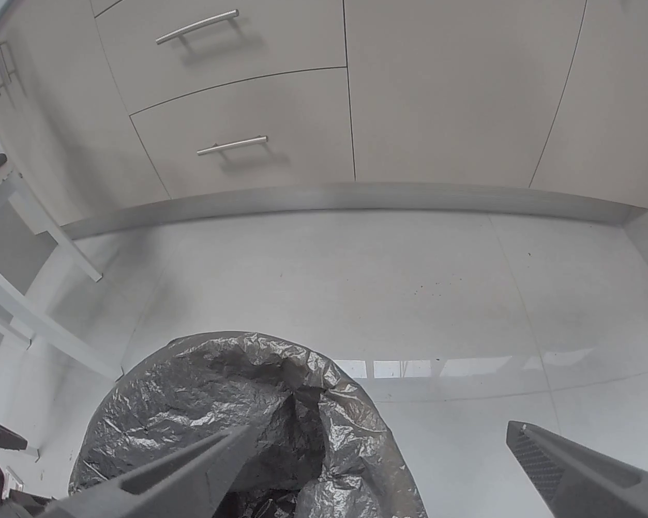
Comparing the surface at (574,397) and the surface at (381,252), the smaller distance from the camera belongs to the surface at (574,397).
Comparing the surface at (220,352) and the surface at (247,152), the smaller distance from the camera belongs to the surface at (220,352).
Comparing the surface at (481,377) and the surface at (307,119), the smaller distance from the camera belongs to the surface at (481,377).
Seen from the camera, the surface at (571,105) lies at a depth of 32.6 centimeters.
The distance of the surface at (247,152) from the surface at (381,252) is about 34.3 centimeters.
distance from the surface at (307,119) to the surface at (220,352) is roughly 43.2 centimeters
